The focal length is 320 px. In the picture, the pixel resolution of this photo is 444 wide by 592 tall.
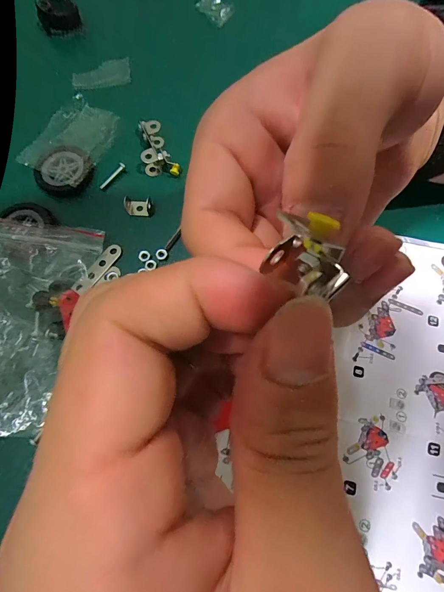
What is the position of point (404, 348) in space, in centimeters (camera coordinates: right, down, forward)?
(10.3, 3.0, 18.2)

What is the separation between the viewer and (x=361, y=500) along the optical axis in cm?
15.7

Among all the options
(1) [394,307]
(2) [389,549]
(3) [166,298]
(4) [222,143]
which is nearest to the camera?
(3) [166,298]

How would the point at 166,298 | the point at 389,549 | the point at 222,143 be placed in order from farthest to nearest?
the point at 389,549, the point at 222,143, the point at 166,298

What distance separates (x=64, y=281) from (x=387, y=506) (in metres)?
0.210

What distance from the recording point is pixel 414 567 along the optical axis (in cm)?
15.0

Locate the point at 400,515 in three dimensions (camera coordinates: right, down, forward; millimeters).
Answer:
(87, 107, 156)

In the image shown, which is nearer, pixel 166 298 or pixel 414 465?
pixel 166 298

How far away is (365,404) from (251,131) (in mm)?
147

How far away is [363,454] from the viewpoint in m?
0.163

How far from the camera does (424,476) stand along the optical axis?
161 mm

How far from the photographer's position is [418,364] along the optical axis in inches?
7.06

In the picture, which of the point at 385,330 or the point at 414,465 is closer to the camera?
the point at 414,465

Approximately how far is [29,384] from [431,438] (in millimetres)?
211

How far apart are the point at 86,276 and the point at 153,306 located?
148mm

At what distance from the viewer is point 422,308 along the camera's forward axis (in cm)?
18.9

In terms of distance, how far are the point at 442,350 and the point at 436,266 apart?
0.170ft

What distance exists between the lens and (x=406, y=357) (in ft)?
0.591

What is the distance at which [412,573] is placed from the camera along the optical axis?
15.0 centimetres

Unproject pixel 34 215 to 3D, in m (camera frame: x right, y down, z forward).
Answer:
(-0.119, -0.051, 0.204)

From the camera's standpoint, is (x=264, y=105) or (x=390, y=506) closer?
(x=264, y=105)

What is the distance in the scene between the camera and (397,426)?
6.59 inches
